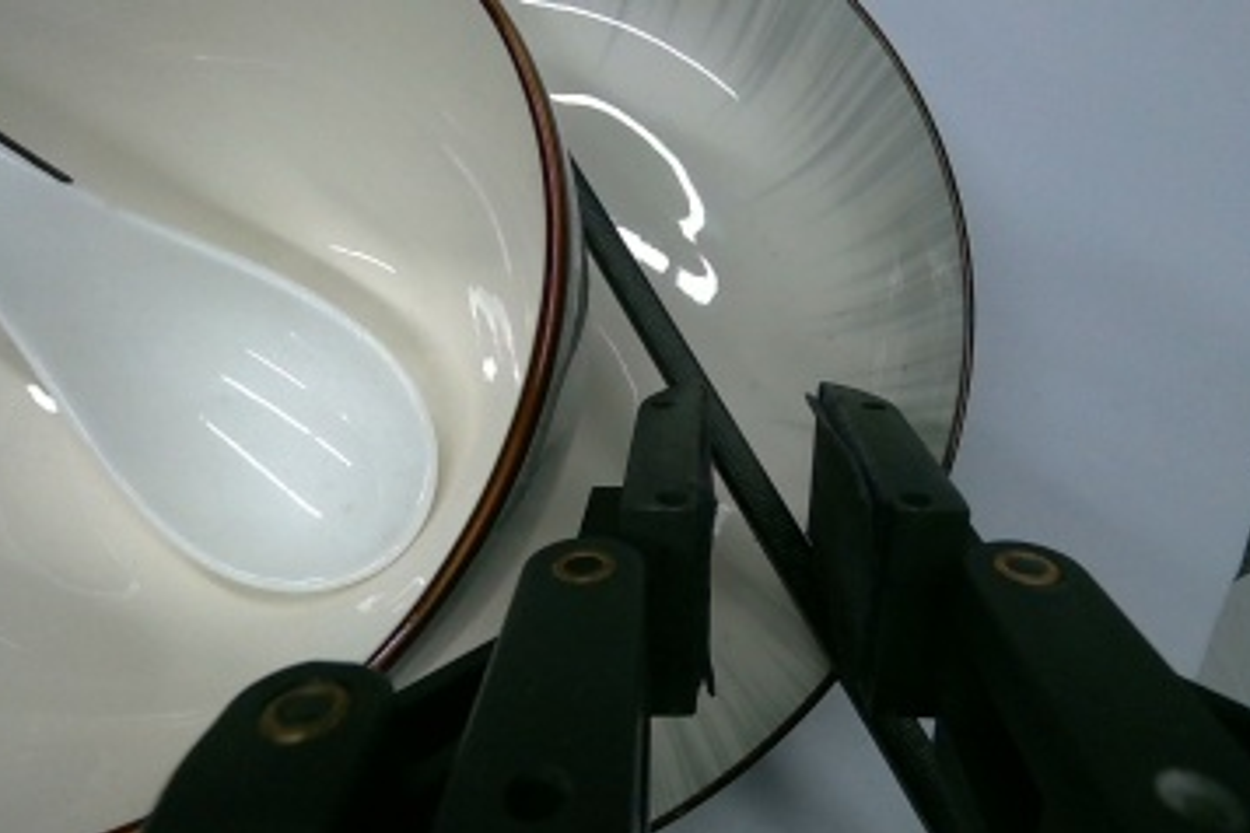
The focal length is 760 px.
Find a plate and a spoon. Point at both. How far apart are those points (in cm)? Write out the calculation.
Plate: at (796, 194), depth ≈ 14.0 cm
Spoon: at (253, 435), depth ≈ 11.4 cm
Gap in the image plane ≈ 9.6 cm
Depth gap = 14.0 − 11.4 = 2.6 cm
Total distance = √(gap in the image plane² + depth gap²) = √(9.6² + 2.6²) = 9.9 cm
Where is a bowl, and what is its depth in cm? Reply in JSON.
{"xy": [306, 141], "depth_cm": 12.4}
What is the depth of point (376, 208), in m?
0.130
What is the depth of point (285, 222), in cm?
13.3
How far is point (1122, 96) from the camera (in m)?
0.158
